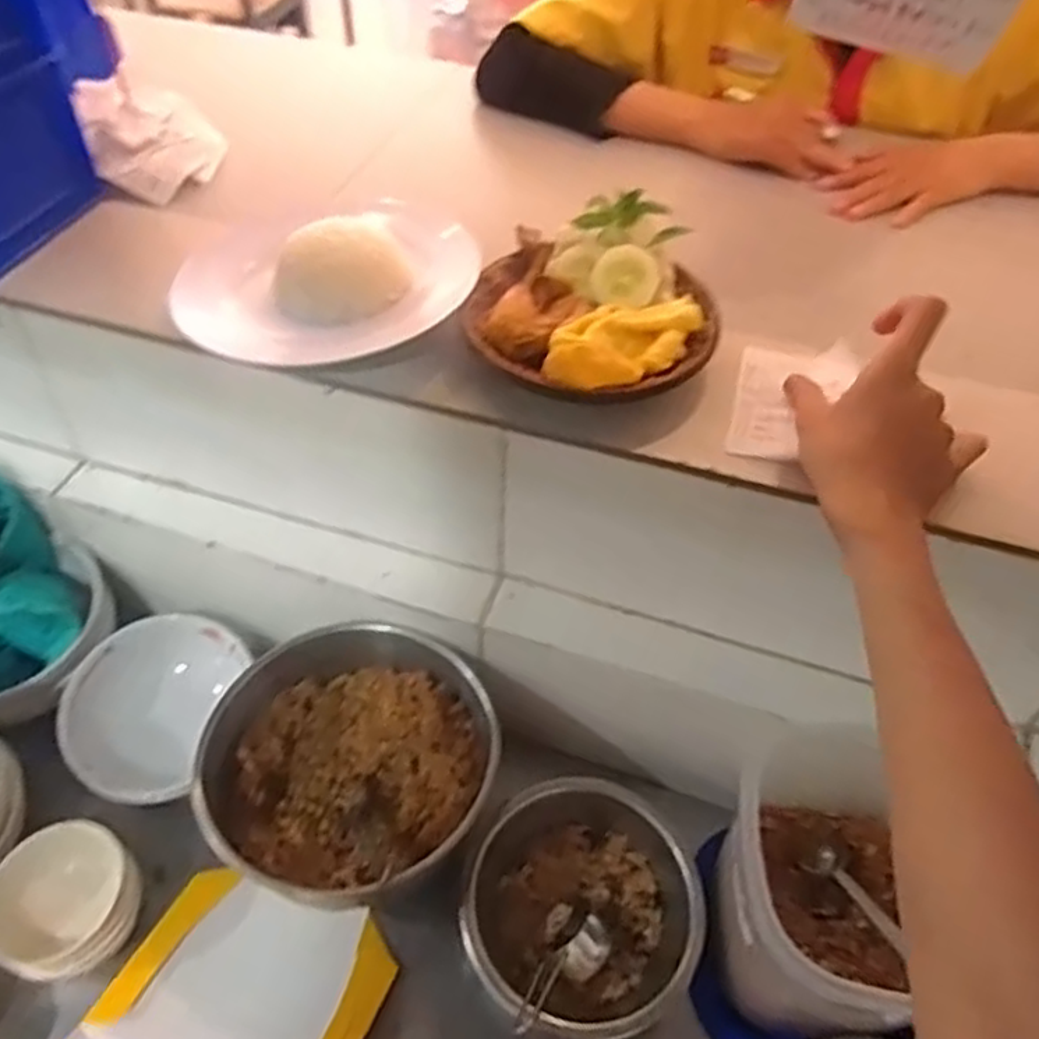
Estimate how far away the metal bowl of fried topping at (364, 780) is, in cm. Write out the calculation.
Edges: (192, 763), (498, 763)
Actual size ≈ 24.3 cm
Size in pixels = 498 − 192 = 306 px
Focal length ≈ 830 px
Distance from the camera = focal length × actual size / size in pixels = 830 × 24.3 / 306 = 65.9 cm
